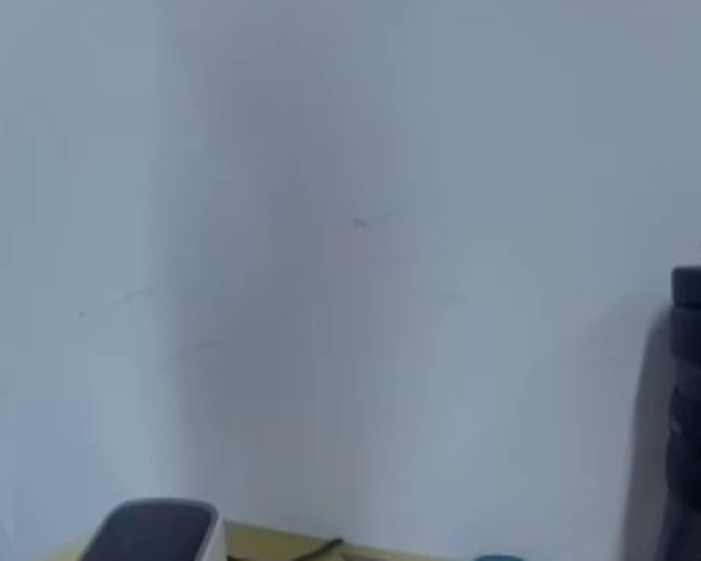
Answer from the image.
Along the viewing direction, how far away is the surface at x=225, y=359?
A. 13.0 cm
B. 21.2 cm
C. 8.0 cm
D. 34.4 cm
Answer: D. 34.4 cm
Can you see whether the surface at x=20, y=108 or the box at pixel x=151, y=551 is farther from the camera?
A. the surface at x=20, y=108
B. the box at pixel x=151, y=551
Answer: A. the surface at x=20, y=108
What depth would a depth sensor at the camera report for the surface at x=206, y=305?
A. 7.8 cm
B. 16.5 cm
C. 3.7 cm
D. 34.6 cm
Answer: D. 34.6 cm
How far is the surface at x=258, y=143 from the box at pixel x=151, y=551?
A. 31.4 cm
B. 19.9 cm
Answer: A. 31.4 cm
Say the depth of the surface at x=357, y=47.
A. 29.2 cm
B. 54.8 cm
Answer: A. 29.2 cm
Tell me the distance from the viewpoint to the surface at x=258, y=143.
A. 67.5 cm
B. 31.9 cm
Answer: B. 31.9 cm
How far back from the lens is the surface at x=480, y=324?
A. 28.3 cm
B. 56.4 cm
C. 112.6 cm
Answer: A. 28.3 cm
